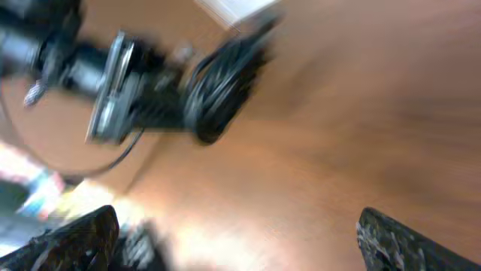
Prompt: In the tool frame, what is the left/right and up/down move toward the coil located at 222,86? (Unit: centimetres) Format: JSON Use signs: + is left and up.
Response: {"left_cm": 1.3, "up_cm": 2.6}

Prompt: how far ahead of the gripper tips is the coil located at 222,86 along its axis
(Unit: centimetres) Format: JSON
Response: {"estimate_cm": 11.7}

